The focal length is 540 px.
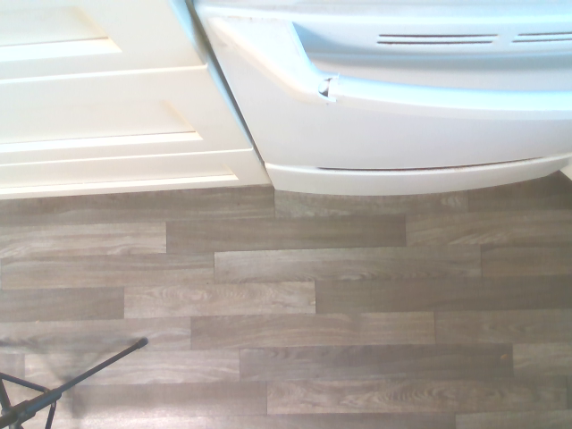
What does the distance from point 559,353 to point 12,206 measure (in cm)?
115.2

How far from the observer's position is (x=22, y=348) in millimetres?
1119

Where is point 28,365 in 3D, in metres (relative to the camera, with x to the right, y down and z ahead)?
(-0.528, 0.318, 1.116)

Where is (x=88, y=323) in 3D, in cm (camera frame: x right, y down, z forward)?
(-40.5, 23.3, 111.7)

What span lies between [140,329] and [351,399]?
1.468ft

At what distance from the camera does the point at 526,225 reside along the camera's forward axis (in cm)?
110.3

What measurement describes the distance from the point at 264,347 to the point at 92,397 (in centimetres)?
36.3

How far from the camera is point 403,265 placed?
1105mm

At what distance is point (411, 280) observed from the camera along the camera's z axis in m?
1.10

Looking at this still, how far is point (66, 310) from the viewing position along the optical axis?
3.676 feet

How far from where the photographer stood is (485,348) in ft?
3.56

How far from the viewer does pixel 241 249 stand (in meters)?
1.12

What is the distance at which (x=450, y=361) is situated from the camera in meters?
1.08

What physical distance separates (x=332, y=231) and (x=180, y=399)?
45.7 centimetres

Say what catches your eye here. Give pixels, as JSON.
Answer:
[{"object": "handle", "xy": [429, 89]}]
